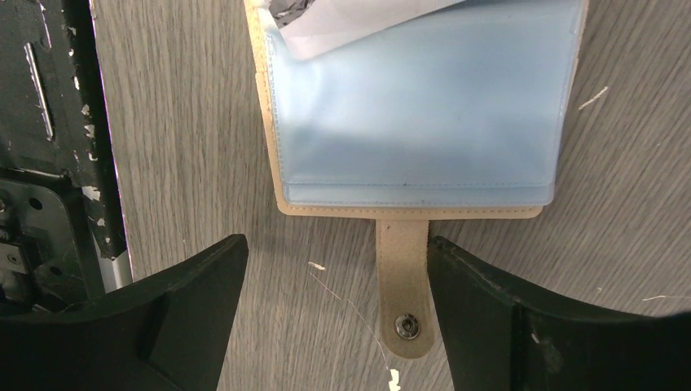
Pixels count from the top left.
Which one's further back, the spot at column 204, row 256 or the spot at column 503, row 329? Answer: The spot at column 204, row 256
What's the depth to the spot at column 336, row 366? Write numbers in words. Answer: Twenty centimetres
Is the spot at column 209, row 118 less than 20 centimetres from the camera? Answer yes or no. Answer: Yes
camera to the spot at column 206, row 119 distance pls
Write numbers in words. Answer: Fourteen centimetres
Along the viewing direction, how far away is the spot at column 208, row 73? Write numbers in words. Answer: Thirteen centimetres
What's the camera's distance to the spot at column 474, row 142? Write numbers in words. Answer: Twelve centimetres
